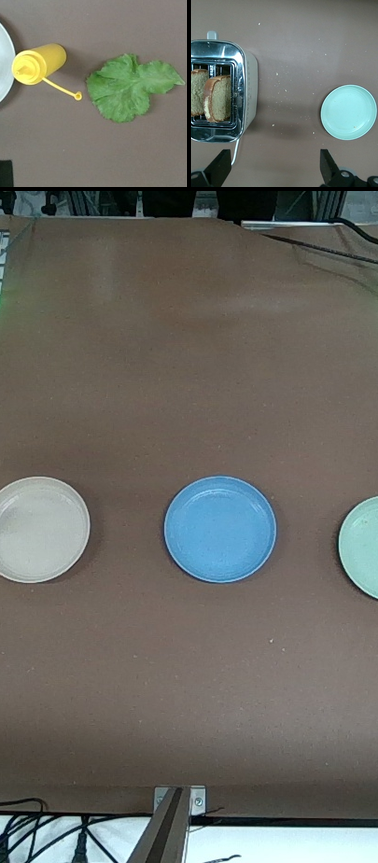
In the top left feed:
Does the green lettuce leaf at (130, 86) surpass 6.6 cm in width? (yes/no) Yes
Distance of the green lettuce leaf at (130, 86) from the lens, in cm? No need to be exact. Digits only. 56
